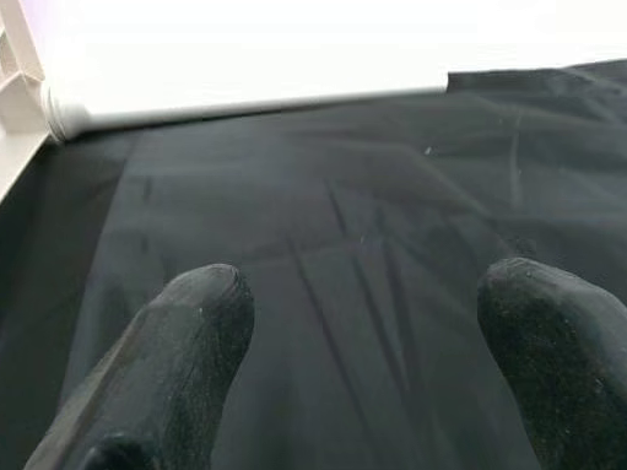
the depth at the point at (410, 303)?
[A] 17.7 cm [B] 25.0 cm
B
the depth at the point at (512, 239)?
[A] 28.7 cm [B] 19.3 cm [C] 42.9 cm [D] 12.9 cm
A
the depth at the point at (490, 47)?
[A] 54.7 cm [B] 99.9 cm
A
the depth at the point at (188, 235)?
[A] 54.4 cm [B] 31.6 cm
B
the depth at the point at (406, 9)?
[A] 51.2 cm [B] 25.6 cm [C] 102.5 cm
A
the depth at the point at (430, 203)?
[A] 55.8 cm [B] 11.3 cm [C] 32.8 cm [D] 19.3 cm
C
How far away does the point at (553, 306) sit from the point where this was shot?
[A] 13.2 cm [B] 4.1 cm [C] 7.3 cm [D] 23.6 cm
C
